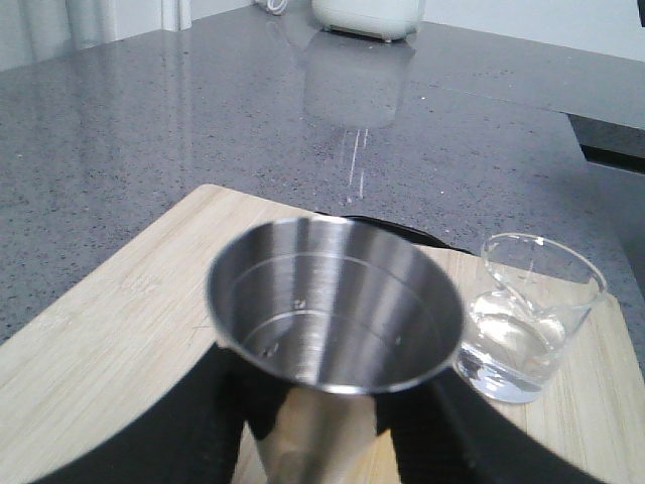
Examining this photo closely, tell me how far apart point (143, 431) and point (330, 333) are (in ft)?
0.18

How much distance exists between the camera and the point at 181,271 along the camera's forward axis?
269 mm

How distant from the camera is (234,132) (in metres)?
0.49

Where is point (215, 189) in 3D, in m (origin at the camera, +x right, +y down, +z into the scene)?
(-0.076, -0.023, 0.348)

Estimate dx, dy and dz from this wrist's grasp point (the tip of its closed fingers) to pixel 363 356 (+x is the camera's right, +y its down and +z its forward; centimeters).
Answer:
(1.0, -0.1, 0.2)

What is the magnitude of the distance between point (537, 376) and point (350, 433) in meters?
0.17

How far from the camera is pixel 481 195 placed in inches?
17.40

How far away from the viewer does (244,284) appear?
0.11 meters

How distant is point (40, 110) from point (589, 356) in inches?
18.81

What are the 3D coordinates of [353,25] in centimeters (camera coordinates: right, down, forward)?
(5.7, -36.9, 94.0)

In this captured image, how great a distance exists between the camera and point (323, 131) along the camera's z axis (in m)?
0.52

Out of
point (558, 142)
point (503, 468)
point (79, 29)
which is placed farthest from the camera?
point (79, 29)

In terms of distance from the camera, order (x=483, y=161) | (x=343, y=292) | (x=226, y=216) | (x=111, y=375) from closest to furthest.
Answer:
(x=343, y=292)
(x=111, y=375)
(x=226, y=216)
(x=483, y=161)

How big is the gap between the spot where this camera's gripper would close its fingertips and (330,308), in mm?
13

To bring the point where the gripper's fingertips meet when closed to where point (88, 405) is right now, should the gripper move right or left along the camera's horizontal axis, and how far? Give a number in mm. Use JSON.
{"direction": "left", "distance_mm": 90}

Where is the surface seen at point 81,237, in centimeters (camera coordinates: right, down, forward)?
(-14.9, 1.0, 30.8)

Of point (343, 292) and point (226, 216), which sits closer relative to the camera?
point (343, 292)

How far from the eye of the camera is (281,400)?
3.25 inches

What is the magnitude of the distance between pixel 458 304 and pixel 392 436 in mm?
38

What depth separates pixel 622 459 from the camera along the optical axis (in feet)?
0.68

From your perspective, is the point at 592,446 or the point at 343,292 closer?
the point at 343,292

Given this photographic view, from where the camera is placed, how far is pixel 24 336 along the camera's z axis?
216 mm

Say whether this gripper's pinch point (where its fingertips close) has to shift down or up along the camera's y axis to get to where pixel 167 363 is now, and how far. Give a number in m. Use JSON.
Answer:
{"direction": "down", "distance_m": 0.028}

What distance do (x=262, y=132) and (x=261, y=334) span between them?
399 mm

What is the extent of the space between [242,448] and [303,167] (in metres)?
0.28

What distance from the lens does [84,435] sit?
0.18 metres

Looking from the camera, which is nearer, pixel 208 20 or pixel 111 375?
pixel 111 375
